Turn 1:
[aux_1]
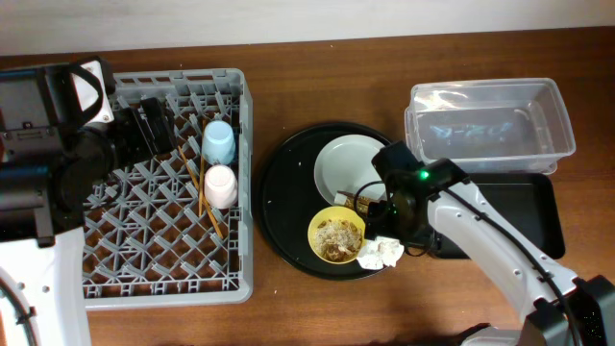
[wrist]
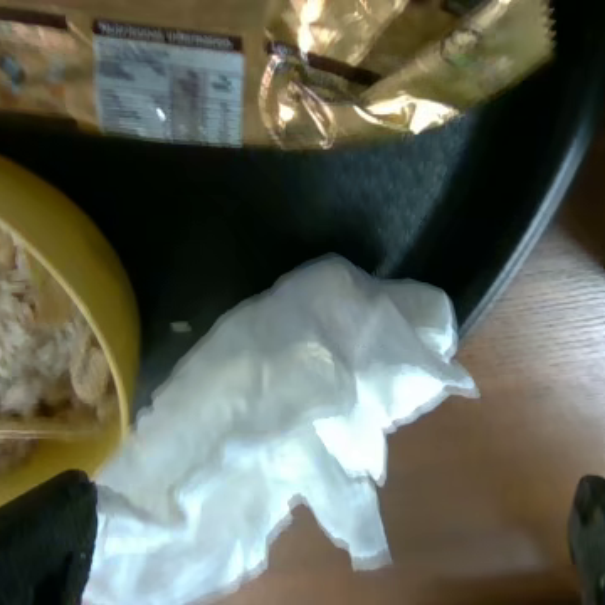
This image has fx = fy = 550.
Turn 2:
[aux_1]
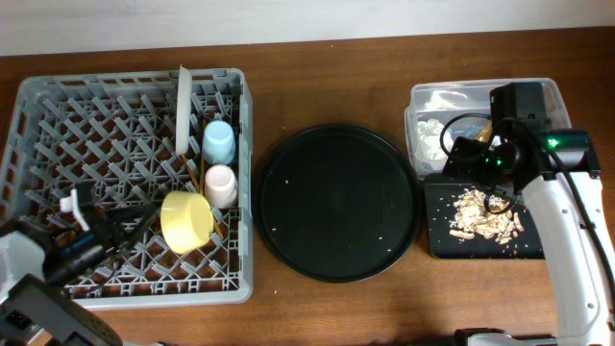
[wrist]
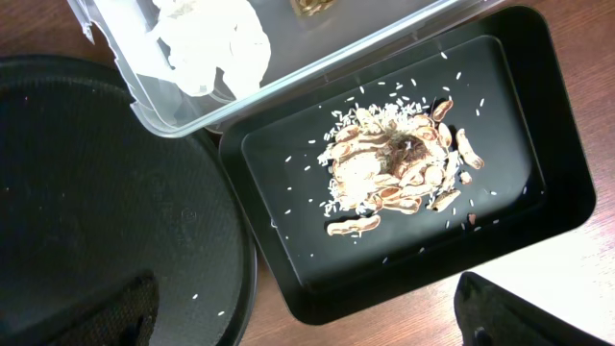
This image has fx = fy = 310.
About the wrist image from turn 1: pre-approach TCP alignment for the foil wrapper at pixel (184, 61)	Left by 1.2 inches; up by 2.7 inches
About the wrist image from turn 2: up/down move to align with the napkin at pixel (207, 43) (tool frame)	Up by 2.4 inches
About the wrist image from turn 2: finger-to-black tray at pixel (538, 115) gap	11.3 inches
